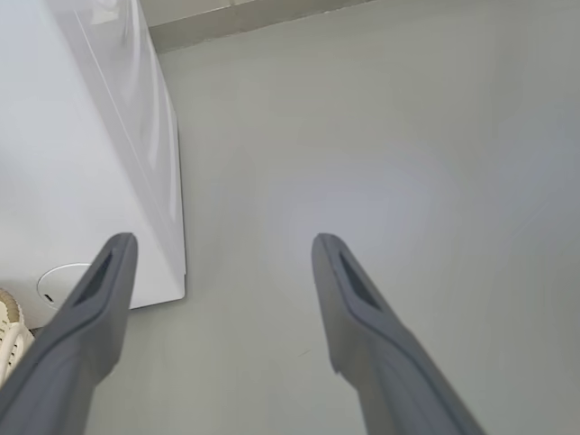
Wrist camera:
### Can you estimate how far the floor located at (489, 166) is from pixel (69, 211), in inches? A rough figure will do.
~20in.

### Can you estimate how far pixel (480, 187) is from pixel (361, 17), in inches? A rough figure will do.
~19in.

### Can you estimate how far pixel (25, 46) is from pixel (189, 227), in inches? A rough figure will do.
~14in.

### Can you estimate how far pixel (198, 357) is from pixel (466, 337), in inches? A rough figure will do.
~10in.

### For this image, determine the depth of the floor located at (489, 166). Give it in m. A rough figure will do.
~0.60m.

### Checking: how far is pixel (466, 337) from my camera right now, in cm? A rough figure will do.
~46cm.

